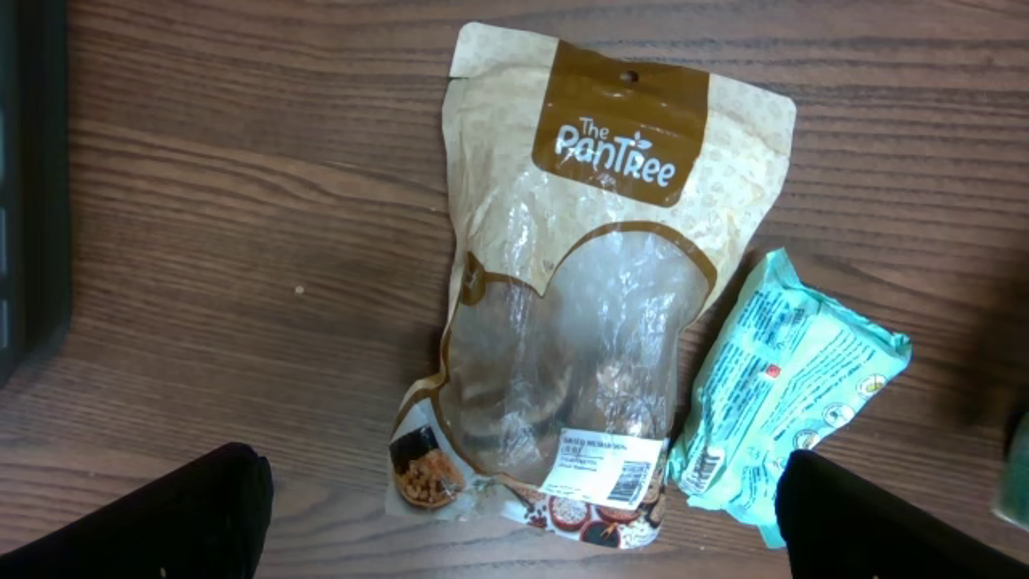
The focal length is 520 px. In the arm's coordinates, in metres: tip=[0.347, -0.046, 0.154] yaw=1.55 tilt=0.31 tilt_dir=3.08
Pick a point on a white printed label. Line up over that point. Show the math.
White printed label: pixel (605, 464)
Spot straight below the gripper: (509, 329)
Offset right in the image ~ 0.043 m
Offset up in the image ~ -0.061 m
Image right, in the arm's axes = (cos(yaw), sin(yaw)) = (cos(1.55), sin(1.55)) = (0.021, 1.000)
Image up, in the arm's axes = (-sin(yaw), cos(yaw)) = (-1.000, 0.021)
Move = offset right * image right + offset up * image up = 0.043 * (0.021, 1.000) + (-0.061) * (-1.000, 0.021) = (0.062, 0.042) m
Target = tip + move = (0.347, -0.046) + (0.062, 0.042) = (0.409, -0.004) m
Length of the move = sqrt(0.062**2 + 0.042**2) = 0.075 m
Already lined up (within 0.02 m)? 0.075 >= 0.02, so no
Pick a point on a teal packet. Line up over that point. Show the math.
Teal packet: pixel (801, 361)
Spot straight below the gripper: (509, 329)
Offset right in the image ~ 0.127 m
Offset up in the image ~ -0.014 m
Image right, in the arm's axes = (cos(yaw), sin(yaw)) = (cos(1.55), sin(1.55)) = (0.021, 1.000)
Image up, in the arm's axes = (-sin(yaw), cos(yaw)) = (-1.000, 0.021)
Move = offset right * image right + offset up * image up = 0.127 * (0.021, 1.000) + (-0.014) * (-1.000, 0.021) = (0.017, 0.127) m
Target = tip + move = (0.347, -0.046) + (0.017, 0.127) = (0.364, 0.081) m
Length of the move = sqrt(0.017**2 + 0.127**2) = 0.128 m
Already lined up (within 0.02 m)? 0.128 >= 0.02, so no
